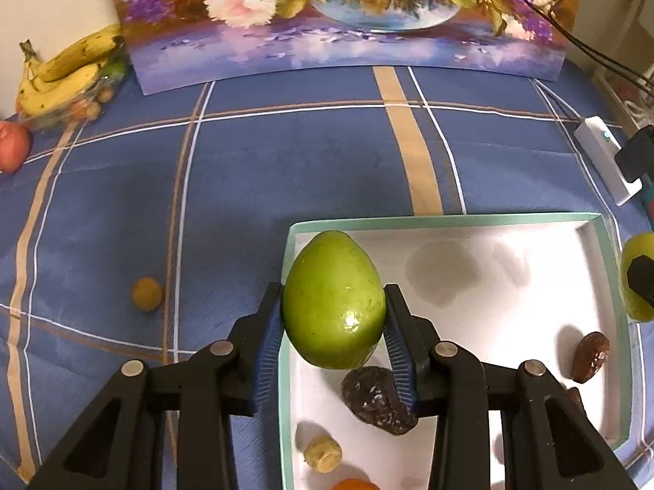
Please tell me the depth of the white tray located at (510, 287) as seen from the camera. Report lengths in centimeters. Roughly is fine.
21
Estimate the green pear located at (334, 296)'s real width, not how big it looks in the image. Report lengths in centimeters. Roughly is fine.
4
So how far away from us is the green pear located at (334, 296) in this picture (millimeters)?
94
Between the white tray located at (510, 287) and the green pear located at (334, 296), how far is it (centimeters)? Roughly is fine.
19
